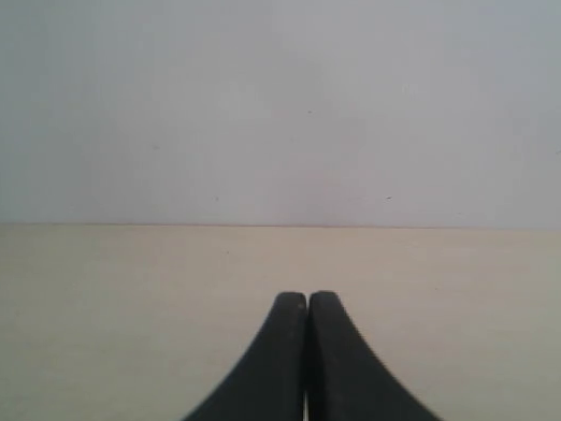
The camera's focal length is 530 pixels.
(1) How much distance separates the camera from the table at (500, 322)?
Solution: 50.3 cm
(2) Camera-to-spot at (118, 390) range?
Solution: 50.2 cm
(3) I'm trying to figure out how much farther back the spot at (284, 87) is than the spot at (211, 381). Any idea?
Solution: 16.1 cm
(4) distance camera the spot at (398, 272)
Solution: 60.7 cm
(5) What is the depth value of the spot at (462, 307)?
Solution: 53.1 cm
